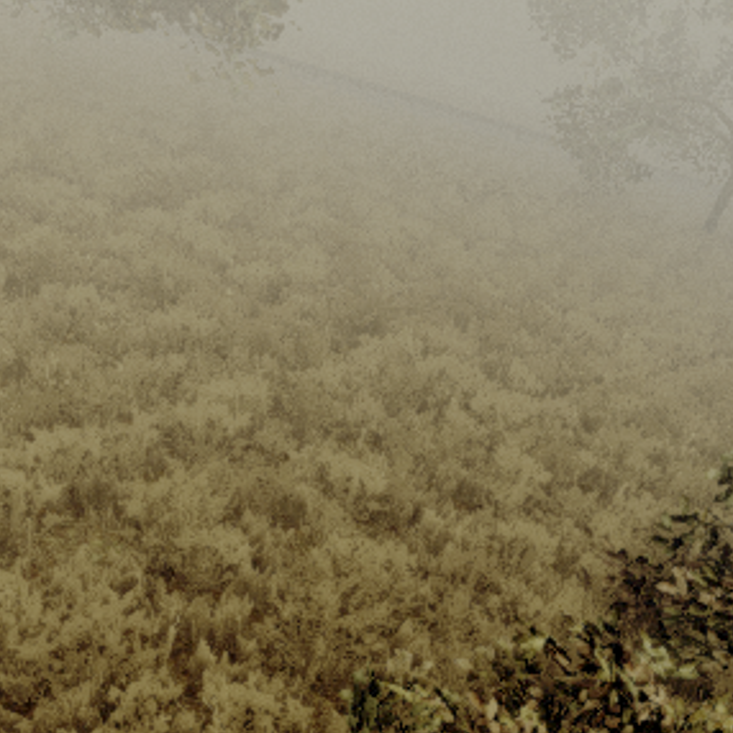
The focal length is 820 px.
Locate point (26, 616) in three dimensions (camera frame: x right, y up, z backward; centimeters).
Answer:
(-178, -135, -448)

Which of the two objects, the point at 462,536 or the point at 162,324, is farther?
the point at 162,324

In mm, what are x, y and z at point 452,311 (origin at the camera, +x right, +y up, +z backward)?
(1294, 732, -12059)

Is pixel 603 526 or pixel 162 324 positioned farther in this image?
pixel 162 324

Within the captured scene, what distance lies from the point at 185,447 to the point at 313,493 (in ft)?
3.99

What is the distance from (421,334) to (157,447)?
4191mm

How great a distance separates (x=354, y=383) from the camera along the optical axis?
30.0 ft

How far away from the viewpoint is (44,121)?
16.5 m

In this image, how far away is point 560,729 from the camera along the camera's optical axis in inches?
124

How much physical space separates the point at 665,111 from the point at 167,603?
85.6 ft

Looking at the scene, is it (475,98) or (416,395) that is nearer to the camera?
(416,395)

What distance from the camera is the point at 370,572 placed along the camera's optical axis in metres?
5.42

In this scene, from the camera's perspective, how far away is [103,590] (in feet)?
16.7

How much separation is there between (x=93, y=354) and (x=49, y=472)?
2.46m

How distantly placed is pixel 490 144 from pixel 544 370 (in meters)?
25.1

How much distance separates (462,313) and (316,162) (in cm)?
824

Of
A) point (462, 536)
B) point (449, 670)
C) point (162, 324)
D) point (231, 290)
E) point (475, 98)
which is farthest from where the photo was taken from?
point (475, 98)

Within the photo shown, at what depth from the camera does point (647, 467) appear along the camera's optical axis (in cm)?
876

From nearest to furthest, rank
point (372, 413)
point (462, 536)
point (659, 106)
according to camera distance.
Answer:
1. point (462, 536)
2. point (372, 413)
3. point (659, 106)

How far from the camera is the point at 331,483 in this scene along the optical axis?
24.5 ft

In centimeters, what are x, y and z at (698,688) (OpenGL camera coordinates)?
(252, -243, -565)

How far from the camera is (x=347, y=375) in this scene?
914 centimetres
